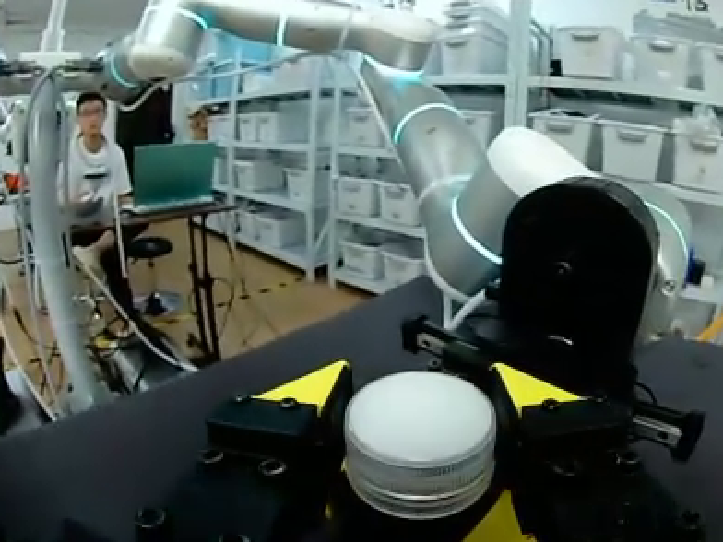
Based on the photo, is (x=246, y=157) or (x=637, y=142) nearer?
(x=637, y=142)

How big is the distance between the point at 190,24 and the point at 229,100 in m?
2.994

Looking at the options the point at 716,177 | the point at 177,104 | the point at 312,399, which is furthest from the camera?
the point at 177,104

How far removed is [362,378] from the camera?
44.6cm

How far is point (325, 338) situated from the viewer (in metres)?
0.533

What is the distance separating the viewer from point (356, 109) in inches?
87.34

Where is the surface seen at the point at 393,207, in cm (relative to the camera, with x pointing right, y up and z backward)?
(16.9, 33.7, -203.9)

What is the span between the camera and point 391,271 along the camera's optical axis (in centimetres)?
205.1

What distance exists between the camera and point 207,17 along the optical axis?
1.639 feet

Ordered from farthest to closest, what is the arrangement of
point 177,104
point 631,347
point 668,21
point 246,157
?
point 177,104
point 246,157
point 668,21
point 631,347

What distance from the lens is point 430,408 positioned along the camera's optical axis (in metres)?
0.088

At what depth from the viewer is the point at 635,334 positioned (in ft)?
0.420

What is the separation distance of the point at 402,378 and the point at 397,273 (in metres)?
1.931

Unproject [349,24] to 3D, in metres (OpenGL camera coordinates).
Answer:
(-0.031, 0.374, -0.513)

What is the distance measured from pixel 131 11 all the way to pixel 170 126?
1671 millimetres

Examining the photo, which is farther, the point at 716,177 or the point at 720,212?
the point at 720,212

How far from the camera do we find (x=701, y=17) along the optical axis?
1.088 m

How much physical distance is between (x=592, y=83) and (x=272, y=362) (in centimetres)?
164.5

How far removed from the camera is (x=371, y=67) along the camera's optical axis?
0.554m

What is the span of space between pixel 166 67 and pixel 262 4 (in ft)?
0.596

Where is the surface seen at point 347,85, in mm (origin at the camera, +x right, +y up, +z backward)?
(-120, 1198, -2338)

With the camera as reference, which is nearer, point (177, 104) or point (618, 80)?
point (618, 80)

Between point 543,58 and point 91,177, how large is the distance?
2.320 meters
